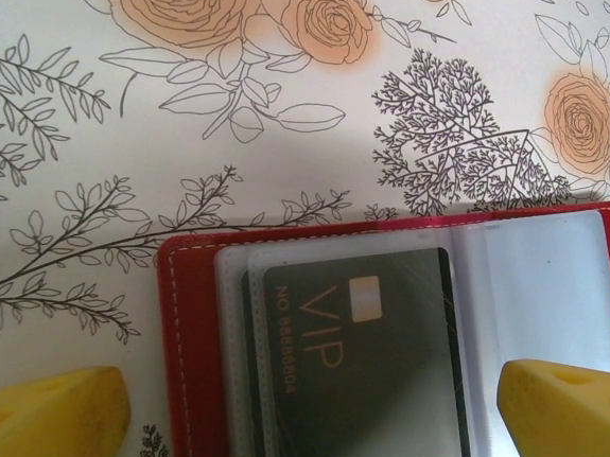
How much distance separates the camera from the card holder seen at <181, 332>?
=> 9.8 centimetres
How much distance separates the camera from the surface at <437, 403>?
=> 11.1 centimetres
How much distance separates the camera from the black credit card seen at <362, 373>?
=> 10.4 centimetres
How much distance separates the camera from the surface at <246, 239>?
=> 10.6 centimetres
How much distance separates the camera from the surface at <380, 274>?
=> 10.9 centimetres
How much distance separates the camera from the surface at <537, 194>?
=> 14.2 centimetres
